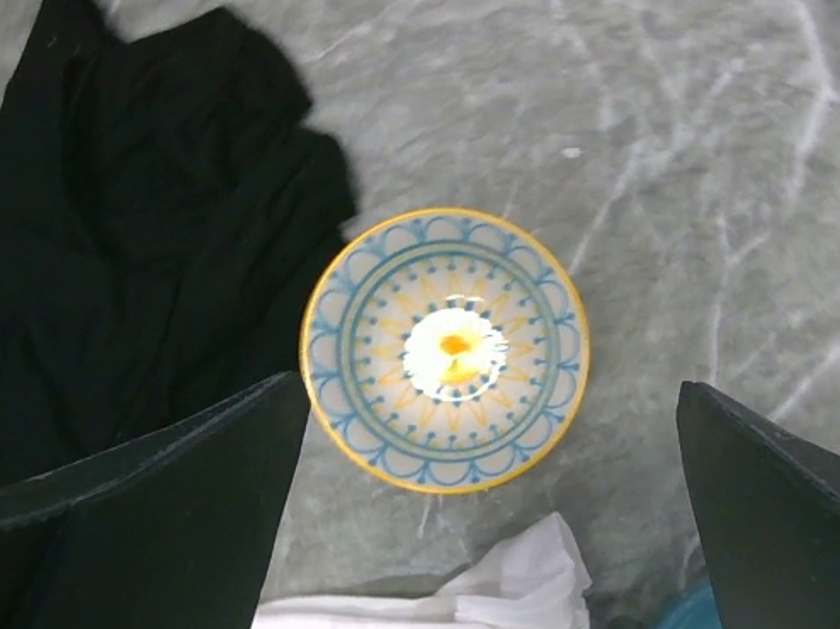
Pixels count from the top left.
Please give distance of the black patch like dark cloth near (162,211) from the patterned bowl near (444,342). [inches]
6.0 inches
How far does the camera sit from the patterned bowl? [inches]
13.0 inches
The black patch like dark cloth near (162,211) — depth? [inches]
12.7 inches
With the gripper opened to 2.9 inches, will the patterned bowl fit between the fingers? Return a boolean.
False
